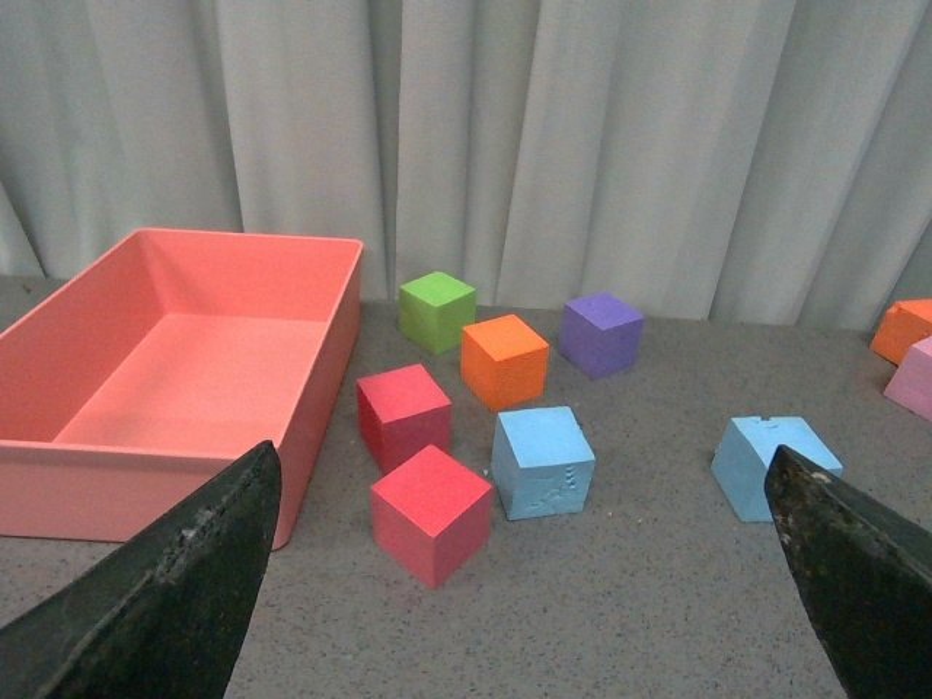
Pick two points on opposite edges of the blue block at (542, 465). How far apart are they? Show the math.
Real size ≈ 8.0 cm
Edges: (537, 409), (548, 514)
Apparent size = √((548 − 537)² + (514 − 409)²) = 106 px
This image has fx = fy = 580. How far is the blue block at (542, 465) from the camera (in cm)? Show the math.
Depth = focal length × real size / apparent size = 580 × 8.0 / 106 = 43.8 cm
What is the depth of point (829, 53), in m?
0.562
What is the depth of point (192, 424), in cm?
51.2
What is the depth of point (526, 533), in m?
0.435
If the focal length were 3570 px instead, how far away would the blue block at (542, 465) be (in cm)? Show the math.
Depth = focal length × real size / apparent size = 3570 × 8.0 / 106 = 269.4 cm
